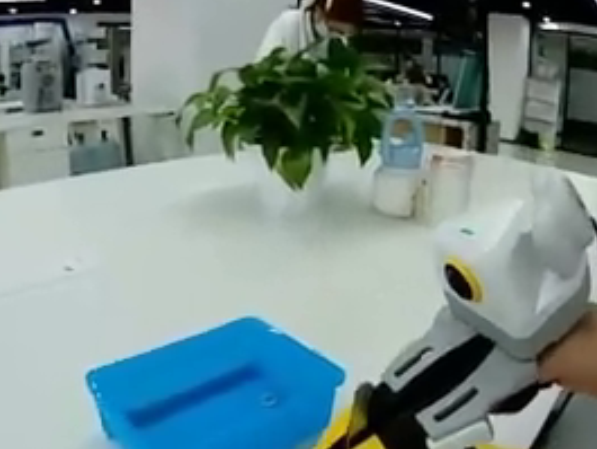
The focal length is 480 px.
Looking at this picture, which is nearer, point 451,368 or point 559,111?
point 451,368

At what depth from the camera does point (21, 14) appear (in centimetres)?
488.5

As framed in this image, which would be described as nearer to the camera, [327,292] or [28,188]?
[327,292]

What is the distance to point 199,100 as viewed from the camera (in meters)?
0.89

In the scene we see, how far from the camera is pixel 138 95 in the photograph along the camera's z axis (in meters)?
3.65

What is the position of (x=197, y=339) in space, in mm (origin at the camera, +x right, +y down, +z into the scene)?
(-85, 98, 390)

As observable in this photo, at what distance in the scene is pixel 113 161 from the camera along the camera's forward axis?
3951 mm

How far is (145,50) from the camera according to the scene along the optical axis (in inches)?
135.95

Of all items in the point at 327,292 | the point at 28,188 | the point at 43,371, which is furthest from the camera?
the point at 28,188

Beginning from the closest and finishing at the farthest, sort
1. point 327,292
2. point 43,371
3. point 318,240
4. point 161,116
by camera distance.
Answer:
point 43,371 → point 327,292 → point 318,240 → point 161,116

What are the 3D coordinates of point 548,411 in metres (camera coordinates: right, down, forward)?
(0.239, 0.172, 0.378)

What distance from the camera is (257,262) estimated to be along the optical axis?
682 mm

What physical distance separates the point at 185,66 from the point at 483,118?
6.586 feet

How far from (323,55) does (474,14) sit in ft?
5.19

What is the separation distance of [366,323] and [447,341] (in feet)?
0.90

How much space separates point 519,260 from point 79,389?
1.216 feet

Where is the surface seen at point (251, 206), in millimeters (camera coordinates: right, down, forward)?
(-94, -36, 945)

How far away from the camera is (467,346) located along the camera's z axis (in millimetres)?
254

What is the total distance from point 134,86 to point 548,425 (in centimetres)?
392.3

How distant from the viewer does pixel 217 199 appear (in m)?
0.99

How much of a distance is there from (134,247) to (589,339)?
0.65 m

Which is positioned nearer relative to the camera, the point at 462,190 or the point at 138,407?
the point at 138,407

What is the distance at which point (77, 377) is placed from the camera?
0.39 meters
